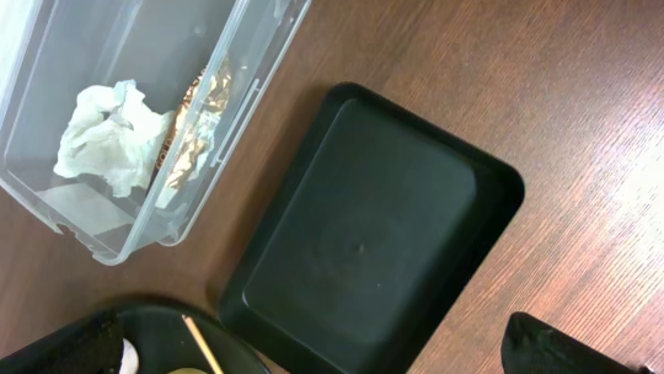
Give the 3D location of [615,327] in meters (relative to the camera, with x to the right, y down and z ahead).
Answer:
(0.243, 0.121, 0.355)

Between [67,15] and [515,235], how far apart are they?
1.538 feet

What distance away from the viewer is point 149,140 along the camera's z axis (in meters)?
0.41

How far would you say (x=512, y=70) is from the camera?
35.2cm

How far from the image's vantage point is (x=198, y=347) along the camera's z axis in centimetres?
45.0

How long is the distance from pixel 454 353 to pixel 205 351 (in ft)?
0.87

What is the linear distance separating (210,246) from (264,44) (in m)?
0.22

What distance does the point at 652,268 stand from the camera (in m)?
0.34

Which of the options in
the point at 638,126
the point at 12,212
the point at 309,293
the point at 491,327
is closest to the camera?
the point at 638,126

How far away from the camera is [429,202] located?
377 mm

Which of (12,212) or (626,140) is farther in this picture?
(12,212)

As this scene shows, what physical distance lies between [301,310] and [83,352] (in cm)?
35.6

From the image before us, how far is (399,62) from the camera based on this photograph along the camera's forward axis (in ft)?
1.22

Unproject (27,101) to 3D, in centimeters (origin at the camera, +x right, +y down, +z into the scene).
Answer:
(-29.9, -8.4, 37.2)

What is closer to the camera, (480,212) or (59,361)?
(59,361)

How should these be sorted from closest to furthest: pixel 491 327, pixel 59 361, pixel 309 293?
1. pixel 59 361
2. pixel 491 327
3. pixel 309 293

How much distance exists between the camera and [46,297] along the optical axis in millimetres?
510

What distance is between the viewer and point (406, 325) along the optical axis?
395 mm

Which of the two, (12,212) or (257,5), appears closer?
(257,5)

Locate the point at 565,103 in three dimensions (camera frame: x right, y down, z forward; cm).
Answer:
(19.6, -7.0, 34.5)

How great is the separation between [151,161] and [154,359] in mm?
242

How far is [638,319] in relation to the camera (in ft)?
1.15

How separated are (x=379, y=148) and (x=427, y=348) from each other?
0.20 meters
